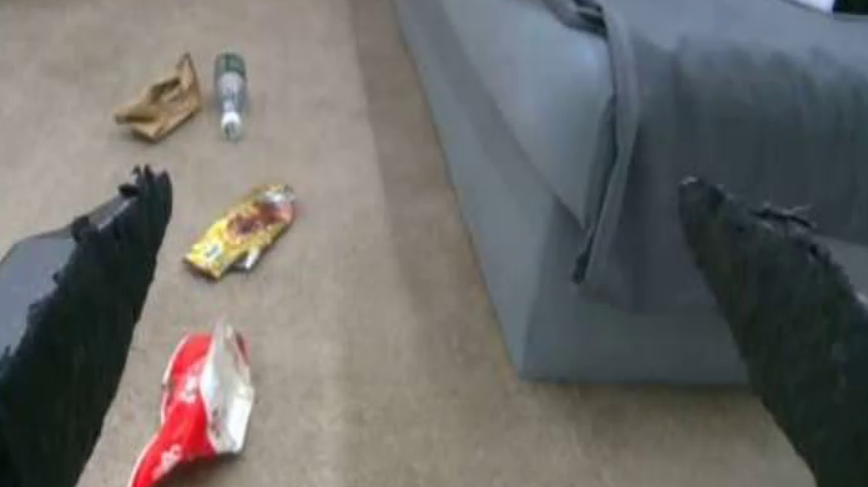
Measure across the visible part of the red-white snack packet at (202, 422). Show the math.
Actual size ≈ 8.1 cm
Endpoints: (160, 409), (246, 437)
Apparent size = sqrt((246 - 160)^2 + (437 - 409)^2) = 90 px
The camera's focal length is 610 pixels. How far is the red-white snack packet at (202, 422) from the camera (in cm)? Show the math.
Distance from the camera = focal length * actual size / apparent size = 610 * 8.1 / 90 = 54.9 cm
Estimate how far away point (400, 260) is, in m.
0.809
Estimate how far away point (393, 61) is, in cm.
134.7
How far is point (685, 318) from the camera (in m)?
0.620
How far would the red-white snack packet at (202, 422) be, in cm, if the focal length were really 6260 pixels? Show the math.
Distance from the camera = focal length * actual size / apparent size = 6260 * 8.1 / 90 = 563.4 cm
